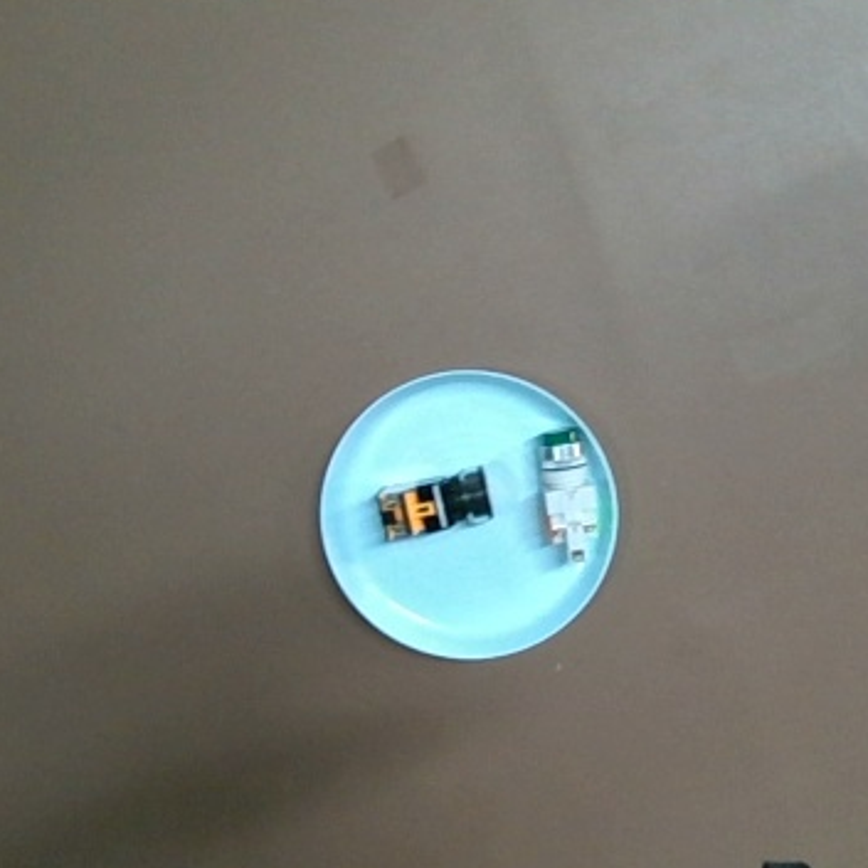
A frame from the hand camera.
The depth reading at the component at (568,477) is 57.8 cm.
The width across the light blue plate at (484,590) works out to 18.4 cm.
